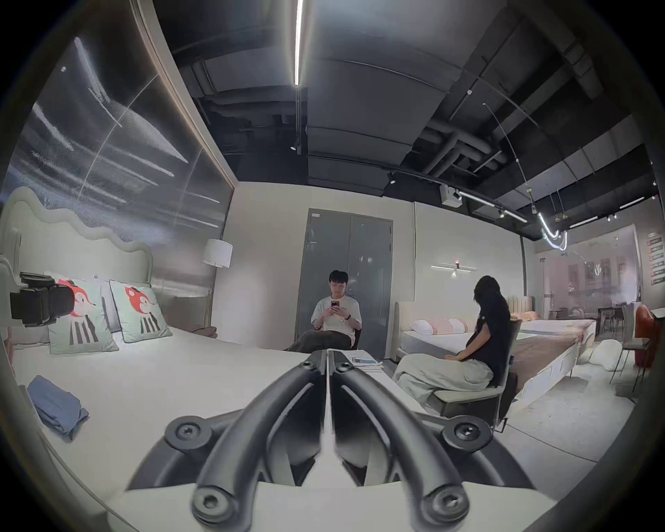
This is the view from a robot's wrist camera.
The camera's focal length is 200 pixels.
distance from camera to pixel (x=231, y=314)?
About 8.9 feet from the camera.
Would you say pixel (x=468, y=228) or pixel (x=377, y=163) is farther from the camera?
Pixel (x=468, y=228) lies farther out.
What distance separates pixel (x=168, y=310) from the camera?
5.4 feet or so.
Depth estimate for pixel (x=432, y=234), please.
The camera is 10.8 feet from pixel (x=432, y=234).
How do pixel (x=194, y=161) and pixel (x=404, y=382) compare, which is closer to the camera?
Pixel (x=404, y=382), I think.
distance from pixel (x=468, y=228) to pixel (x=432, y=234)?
Somewhere around 3.3 feet.
